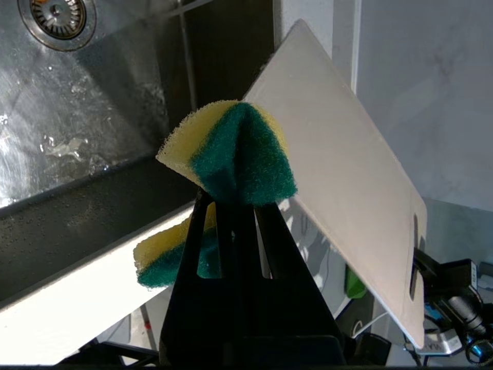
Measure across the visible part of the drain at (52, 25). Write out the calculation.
True size ~ 10.3 cm
Edges: (25, 25), (95, 25)
Apparent size = 95 - 25 = 70 px
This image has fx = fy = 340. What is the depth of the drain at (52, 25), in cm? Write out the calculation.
Depth = focal length * true size / apparent size = 340 * 10.3 / 70 = 50.0 cm
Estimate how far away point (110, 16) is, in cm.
54.9
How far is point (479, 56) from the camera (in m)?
0.494
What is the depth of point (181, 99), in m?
0.684
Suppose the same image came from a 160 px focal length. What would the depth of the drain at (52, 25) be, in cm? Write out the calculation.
Depth = focal length * true size / apparent size = 160 * 10.3 / 70 = 23.5 cm
